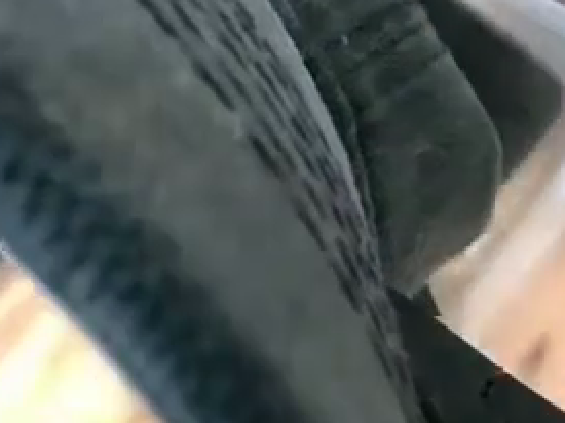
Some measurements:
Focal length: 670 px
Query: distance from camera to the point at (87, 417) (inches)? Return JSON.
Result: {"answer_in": 14.5}
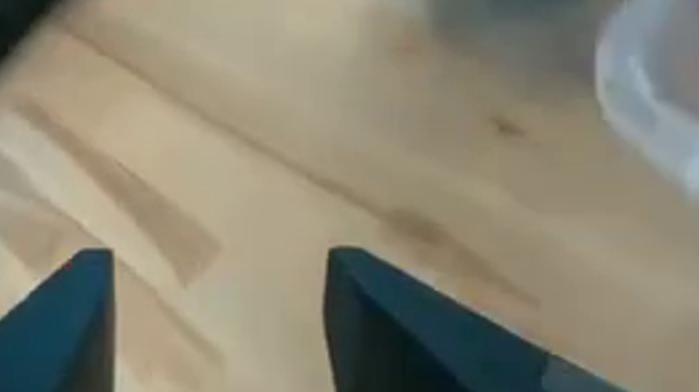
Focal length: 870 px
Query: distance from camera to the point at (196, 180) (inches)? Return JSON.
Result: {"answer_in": 19.9}
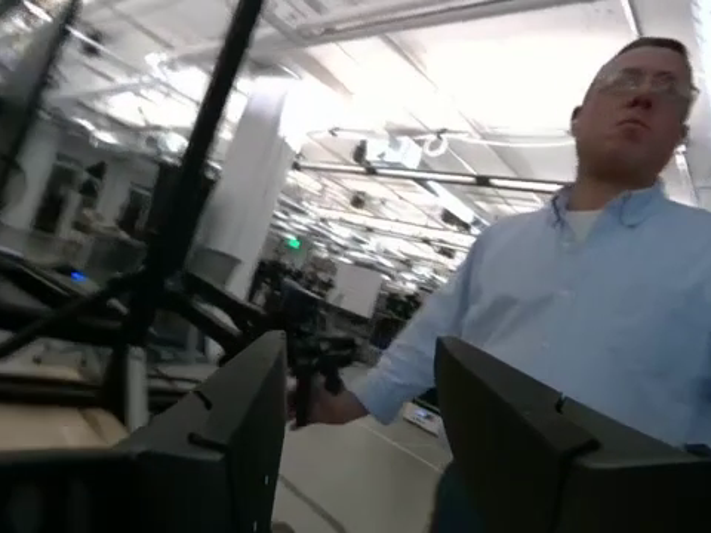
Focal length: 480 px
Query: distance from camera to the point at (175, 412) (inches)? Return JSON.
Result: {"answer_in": 2.6}
